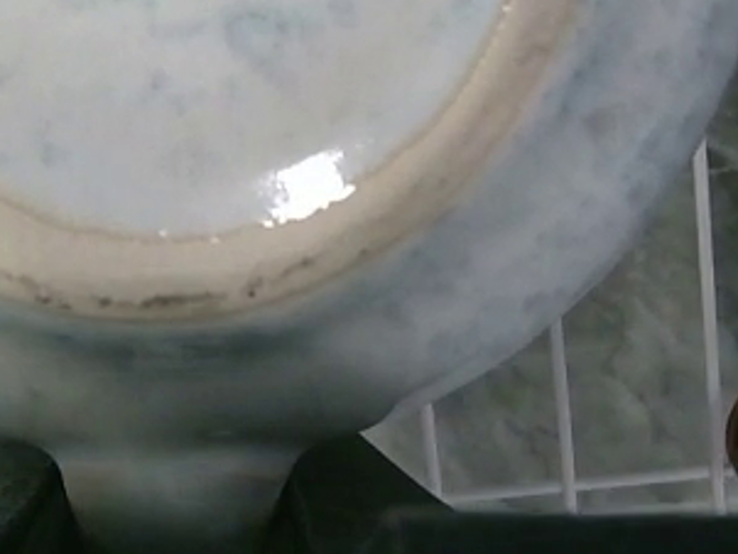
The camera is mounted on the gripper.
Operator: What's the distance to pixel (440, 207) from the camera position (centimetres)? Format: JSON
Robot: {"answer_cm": 8.2}
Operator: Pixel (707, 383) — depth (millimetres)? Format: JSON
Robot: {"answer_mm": 234}
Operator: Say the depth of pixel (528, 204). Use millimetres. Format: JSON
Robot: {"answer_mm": 85}
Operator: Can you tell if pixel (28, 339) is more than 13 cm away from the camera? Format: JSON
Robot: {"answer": false}
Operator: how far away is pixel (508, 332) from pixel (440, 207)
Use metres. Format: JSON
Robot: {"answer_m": 0.016}
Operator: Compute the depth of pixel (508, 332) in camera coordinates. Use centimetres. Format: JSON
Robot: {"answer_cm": 9.2}
